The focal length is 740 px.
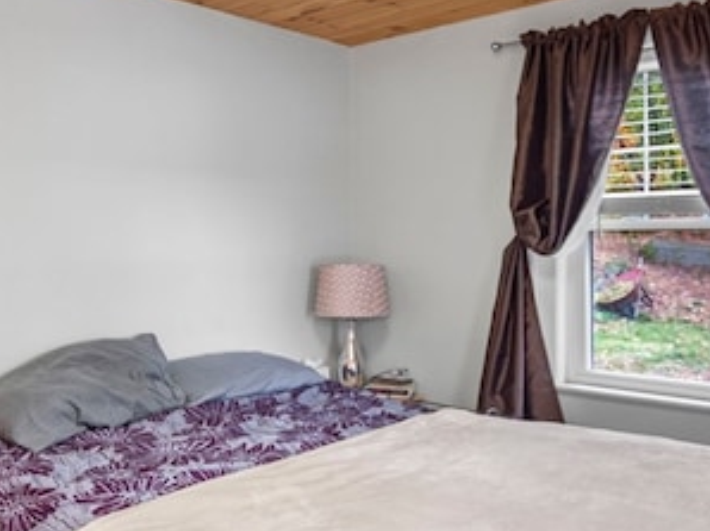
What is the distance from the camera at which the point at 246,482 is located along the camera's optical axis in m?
1.85

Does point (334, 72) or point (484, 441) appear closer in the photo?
point (484, 441)

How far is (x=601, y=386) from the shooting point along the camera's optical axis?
10.3 feet

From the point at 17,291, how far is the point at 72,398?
546mm

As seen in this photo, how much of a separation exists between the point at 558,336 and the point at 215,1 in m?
2.08

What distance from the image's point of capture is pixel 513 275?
10.7ft

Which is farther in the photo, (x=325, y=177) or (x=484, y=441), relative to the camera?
(x=325, y=177)

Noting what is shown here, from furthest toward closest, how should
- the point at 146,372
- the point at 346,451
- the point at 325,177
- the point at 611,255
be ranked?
the point at 325,177 > the point at 611,255 > the point at 146,372 > the point at 346,451

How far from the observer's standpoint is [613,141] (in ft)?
10.0

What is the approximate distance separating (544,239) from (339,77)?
147 centimetres

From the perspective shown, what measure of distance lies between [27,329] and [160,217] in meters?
0.72

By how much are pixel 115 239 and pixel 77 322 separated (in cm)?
37

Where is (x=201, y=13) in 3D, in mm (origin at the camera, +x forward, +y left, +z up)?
(3264, 679, 1111)

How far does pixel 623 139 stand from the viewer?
3134mm

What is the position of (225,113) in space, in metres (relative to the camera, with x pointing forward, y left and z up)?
(3.37, 0.59, 0.69)

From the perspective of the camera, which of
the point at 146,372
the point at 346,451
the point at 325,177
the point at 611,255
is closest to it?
the point at 346,451

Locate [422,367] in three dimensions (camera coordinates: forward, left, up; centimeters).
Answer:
(368, -33, -51)

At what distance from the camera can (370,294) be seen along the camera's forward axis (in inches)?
141

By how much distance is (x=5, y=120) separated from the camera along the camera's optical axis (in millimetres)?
2627

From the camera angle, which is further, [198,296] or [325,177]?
[325,177]

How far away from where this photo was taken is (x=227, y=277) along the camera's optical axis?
133 inches

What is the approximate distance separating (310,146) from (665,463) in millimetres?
2373

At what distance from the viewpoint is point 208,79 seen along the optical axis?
10.8 feet
